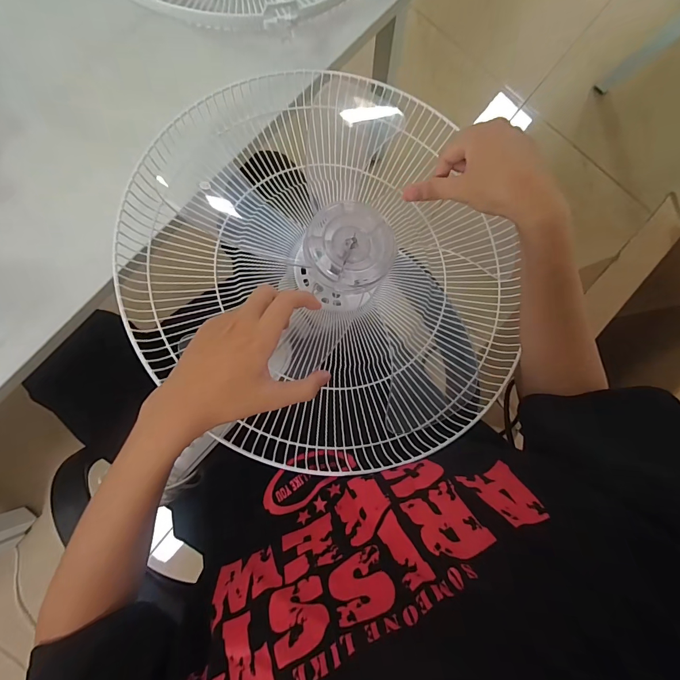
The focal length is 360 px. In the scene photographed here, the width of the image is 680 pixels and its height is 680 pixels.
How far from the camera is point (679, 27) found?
3.746 ft

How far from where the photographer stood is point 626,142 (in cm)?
145.5

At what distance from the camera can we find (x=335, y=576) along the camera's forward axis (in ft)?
0.854

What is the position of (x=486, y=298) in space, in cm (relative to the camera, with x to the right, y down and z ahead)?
(18.5, -5.2, 45.8)

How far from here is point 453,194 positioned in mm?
355

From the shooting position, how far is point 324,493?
341 millimetres

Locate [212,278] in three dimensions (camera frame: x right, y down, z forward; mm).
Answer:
(-142, -69, 405)

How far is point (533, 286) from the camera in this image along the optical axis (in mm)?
351

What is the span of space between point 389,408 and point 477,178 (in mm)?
248

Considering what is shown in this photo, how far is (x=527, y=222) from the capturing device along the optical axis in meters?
0.319

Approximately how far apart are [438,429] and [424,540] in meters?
0.166

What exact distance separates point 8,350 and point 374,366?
0.406 metres

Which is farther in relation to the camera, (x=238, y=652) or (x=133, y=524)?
(x=133, y=524)

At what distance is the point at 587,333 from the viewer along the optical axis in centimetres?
35.8

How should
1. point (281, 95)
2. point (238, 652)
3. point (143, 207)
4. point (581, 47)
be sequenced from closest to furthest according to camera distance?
point (238, 652) → point (143, 207) → point (281, 95) → point (581, 47)

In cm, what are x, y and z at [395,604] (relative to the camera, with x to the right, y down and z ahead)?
(3.3, 15.8, 21.8)

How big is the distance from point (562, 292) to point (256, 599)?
1.186 feet

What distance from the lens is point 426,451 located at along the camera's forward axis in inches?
14.36

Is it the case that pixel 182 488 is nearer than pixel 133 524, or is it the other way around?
pixel 133 524

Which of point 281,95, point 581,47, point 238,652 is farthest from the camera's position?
point 581,47

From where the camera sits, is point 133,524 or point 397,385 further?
point 397,385

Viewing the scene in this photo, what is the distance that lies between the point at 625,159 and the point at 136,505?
6.546ft

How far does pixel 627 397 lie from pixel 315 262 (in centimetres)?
29.3
